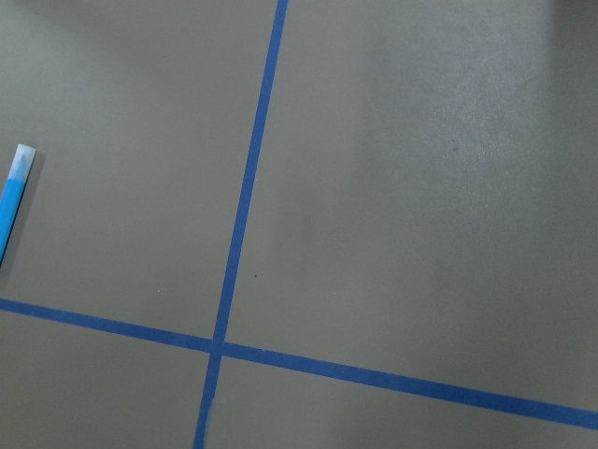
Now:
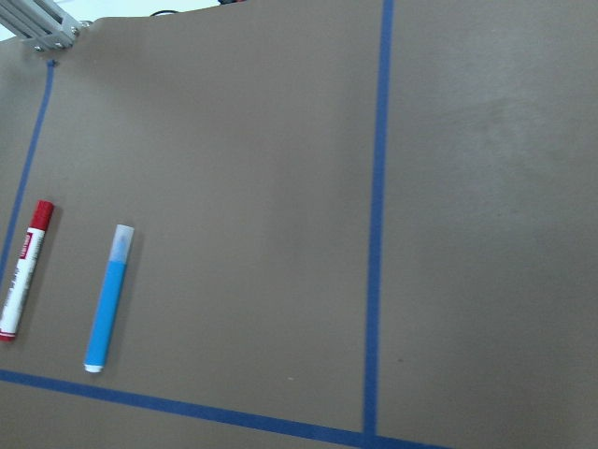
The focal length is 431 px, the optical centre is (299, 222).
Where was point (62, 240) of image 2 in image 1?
out of view
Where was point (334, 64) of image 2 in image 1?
[176, 18]
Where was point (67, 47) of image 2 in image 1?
out of view
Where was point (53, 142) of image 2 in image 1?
out of view
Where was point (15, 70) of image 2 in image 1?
out of view
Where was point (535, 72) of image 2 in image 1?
[327, 47]
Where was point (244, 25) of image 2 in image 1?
out of view
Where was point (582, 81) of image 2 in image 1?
[359, 60]
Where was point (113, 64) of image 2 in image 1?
out of view
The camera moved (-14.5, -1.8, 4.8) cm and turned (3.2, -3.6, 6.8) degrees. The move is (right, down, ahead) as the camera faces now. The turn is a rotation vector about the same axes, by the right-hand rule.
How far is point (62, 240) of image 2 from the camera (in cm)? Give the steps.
Match in image 1: out of view, so can't triangulate
Estimated depth ≈ 45.6 cm
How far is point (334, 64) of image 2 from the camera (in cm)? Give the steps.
Match in image 1: (176, 18)
Lens distortion: small
Without the rotation = (176, 18) rotated by (-3.2, 3.6, -6.8) degrees = (186, 63)
Parallax in x = 186 − 334 = -148 px
Pixels from centre = 186 − 299 = -113 px
Depth = (focal length × move right − pixels from centre × move ahead) ÷ parallax = (431 × (-14.5) − (-113) × 4.8) ÷ (-148) = (-6249.5 − (-542.4)) ÷ (-148) = -5707.1 ÷ (-148) = 38.6 cm
